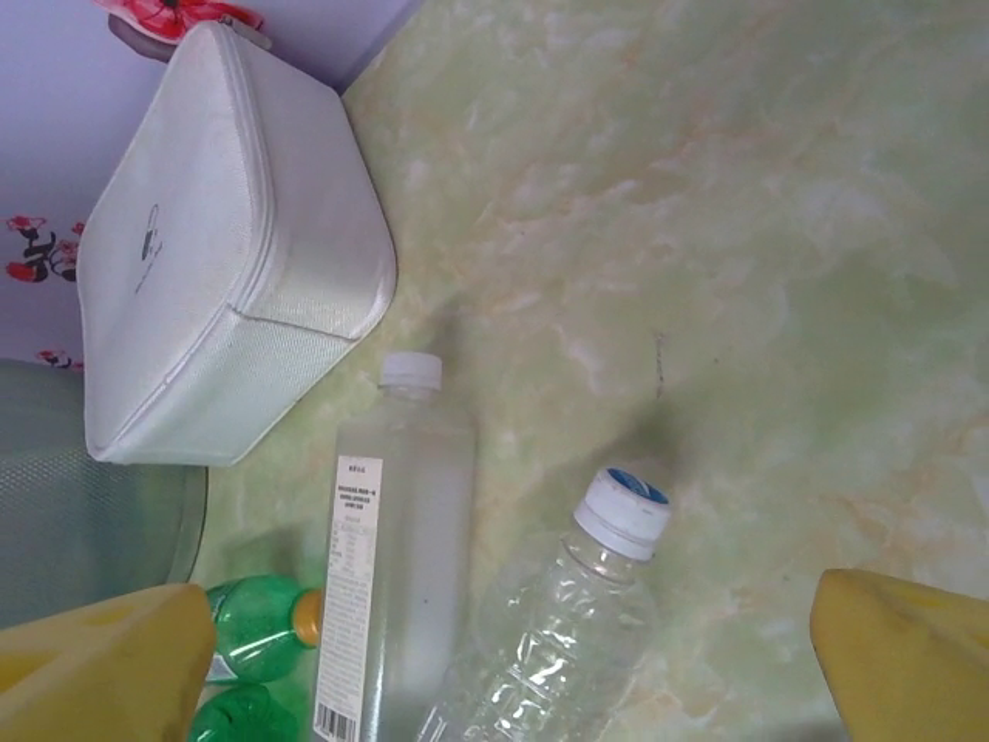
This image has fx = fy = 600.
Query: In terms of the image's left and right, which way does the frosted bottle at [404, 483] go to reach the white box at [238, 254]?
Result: Left.
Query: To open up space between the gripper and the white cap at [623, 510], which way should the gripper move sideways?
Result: Left.
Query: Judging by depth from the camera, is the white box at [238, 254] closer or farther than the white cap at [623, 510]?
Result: Farther.
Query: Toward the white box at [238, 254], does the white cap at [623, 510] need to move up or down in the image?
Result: Up.
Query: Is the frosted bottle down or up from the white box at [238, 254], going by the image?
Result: Down.
